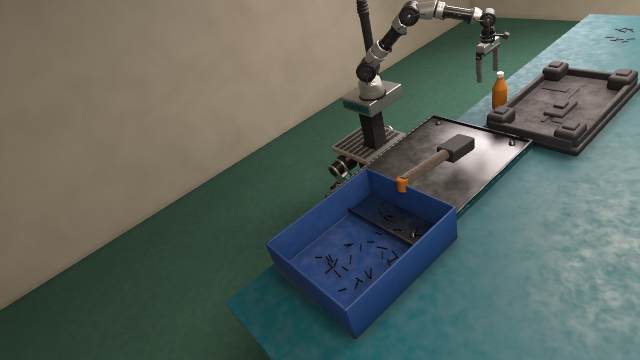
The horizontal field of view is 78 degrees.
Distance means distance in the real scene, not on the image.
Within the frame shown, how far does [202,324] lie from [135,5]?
224.1cm

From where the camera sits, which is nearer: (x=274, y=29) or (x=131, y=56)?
(x=131, y=56)

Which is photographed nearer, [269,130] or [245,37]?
[245,37]

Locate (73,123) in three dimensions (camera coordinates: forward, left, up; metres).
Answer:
(2.810, 1.757, 0.403)

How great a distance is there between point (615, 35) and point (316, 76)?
2.466 m

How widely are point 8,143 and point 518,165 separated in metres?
3.065

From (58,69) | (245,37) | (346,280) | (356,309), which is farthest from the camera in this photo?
(245,37)

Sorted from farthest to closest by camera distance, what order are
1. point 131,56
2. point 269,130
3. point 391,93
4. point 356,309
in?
point 269,130, point 131,56, point 391,93, point 356,309

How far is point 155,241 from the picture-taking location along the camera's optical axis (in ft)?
10.201

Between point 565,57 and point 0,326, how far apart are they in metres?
4.132

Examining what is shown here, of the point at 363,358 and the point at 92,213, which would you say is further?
the point at 92,213

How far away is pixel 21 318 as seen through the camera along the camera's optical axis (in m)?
2.784

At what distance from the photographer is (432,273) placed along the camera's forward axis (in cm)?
138.2

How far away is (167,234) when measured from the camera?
3143 mm

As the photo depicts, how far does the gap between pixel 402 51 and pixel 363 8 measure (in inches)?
110.90

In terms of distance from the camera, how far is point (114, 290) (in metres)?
2.778

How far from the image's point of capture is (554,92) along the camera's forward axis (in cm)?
202.8

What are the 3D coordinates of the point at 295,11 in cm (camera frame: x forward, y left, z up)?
(364.0, 22.6, 155.6)

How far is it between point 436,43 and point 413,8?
3346 millimetres

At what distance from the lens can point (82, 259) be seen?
315.6 cm

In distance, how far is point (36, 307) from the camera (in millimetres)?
2837

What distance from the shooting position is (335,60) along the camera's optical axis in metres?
4.131

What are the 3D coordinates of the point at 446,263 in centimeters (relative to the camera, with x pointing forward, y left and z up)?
(140.1, -44.9, -29.7)
